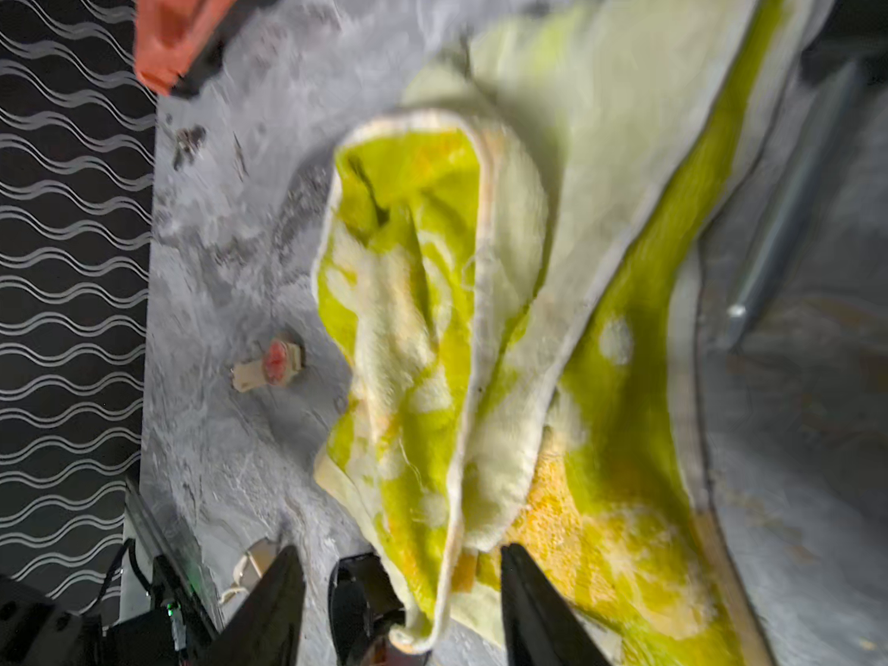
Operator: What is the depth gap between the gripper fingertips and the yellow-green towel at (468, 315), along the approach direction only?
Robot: The axial distance from the jaws to the yellow-green towel at (468, 315) is 7.9 cm.
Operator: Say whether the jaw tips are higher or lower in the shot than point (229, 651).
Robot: The jaw tips are higher in the shot.
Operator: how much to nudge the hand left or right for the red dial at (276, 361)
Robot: The lateral move that lines the hand up with the red dial at (276, 361) is 9.1 cm left.
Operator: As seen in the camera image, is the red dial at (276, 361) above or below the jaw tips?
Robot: In the camera image, the red dial at (276, 361) is above the jaw tips.
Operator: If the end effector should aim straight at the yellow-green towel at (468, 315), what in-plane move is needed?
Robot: To aim the arm at the yellow-green towel at (468, 315), jog it 2.3 cm right and 2.8 cm up.
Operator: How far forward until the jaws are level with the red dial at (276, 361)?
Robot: In the gripper's forward direction, the gap from the tips to the red dial at (276, 361) measures 18.1 cm.
